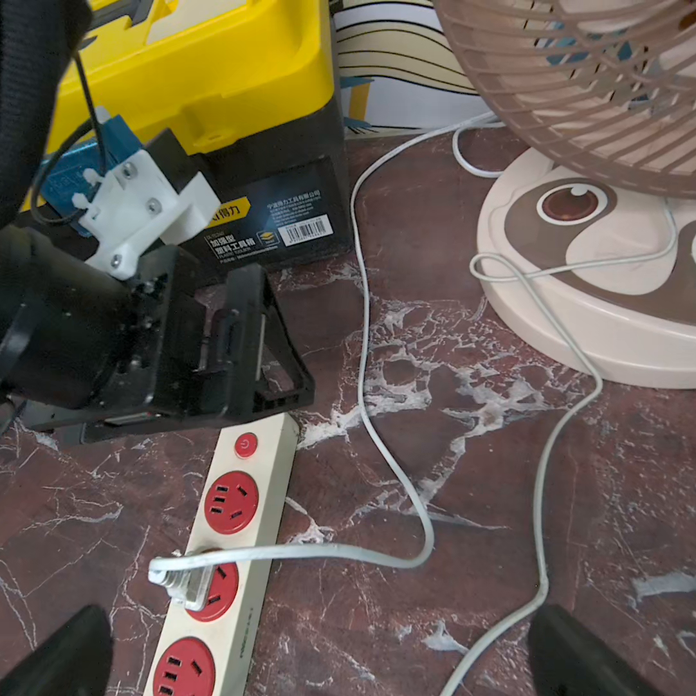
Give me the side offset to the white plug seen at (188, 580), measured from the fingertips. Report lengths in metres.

left 0.072 m

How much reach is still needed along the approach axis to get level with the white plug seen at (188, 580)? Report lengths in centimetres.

~10.2 cm

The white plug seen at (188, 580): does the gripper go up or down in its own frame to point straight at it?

down

